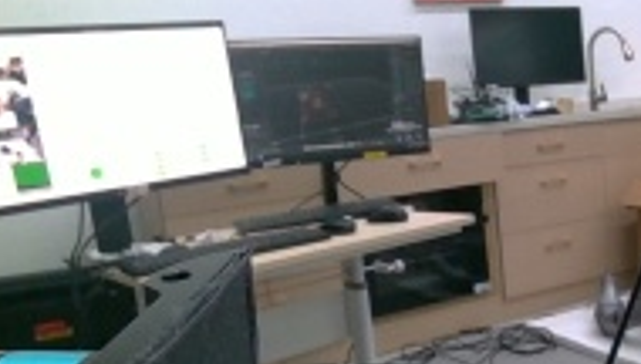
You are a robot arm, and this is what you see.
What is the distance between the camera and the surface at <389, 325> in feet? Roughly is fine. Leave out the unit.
9
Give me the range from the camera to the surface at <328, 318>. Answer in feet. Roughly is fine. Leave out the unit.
7
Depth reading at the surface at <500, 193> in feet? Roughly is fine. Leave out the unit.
10
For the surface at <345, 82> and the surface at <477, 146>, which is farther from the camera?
surface at <477, 146>
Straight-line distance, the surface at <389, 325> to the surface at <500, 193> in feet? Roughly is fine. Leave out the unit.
2
